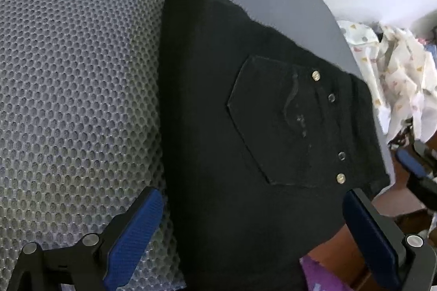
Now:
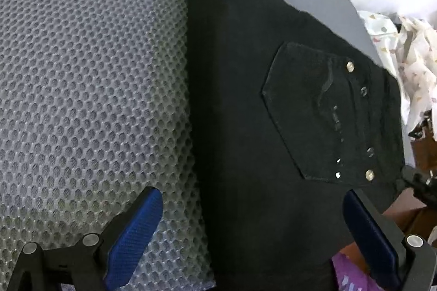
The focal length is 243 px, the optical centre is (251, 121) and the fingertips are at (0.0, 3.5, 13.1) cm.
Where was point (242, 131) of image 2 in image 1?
[209, 140]
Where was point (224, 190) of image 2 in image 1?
[192, 195]
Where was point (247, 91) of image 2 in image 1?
[213, 103]
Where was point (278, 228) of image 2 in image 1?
[246, 231]
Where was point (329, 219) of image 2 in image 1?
[297, 222]
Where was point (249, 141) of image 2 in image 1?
[213, 152]
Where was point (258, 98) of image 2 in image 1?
[223, 110]
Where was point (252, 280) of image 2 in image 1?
[224, 281]
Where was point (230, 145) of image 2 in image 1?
[194, 156]
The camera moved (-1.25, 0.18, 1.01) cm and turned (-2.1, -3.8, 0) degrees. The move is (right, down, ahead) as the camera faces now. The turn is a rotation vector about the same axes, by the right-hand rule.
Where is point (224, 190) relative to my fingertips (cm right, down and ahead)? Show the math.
Same point in image 1: (192, 195)
Lens distortion: too large to triangulate
Depth ≈ 12.0 cm
Right of the camera = (x − centre x) × depth / focal length = (224 − 251) × 12.0 / 243 = -1.3 cm
Down from the camera = (y − centre y) × depth / focal length = (190 − 121) × 12.0 / 243 = 3.4 cm
From the fingertips = (right, down, depth) − fingertips = (-1.3, 3.4, 12.0) − (0.0, 3.5, 13.1) = (-1.3, -0.1, -1.1) cm
Between the fingers? yes
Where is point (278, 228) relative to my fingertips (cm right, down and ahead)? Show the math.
Same point in image 1: (246, 231)
Lens distortion: too large to triangulate
Depth ≈ 12.9 cm
Right of the camera ≈ 1.5 cm
Down from the camera ≈ 6.2 cm
From the fingertips = (right, down, depth) − fingertips = (1.5, 6.2, 12.9) − (0.0, 3.5, 13.1) = (1.5, 2.7, -0.2) cm
Between the fingers? no
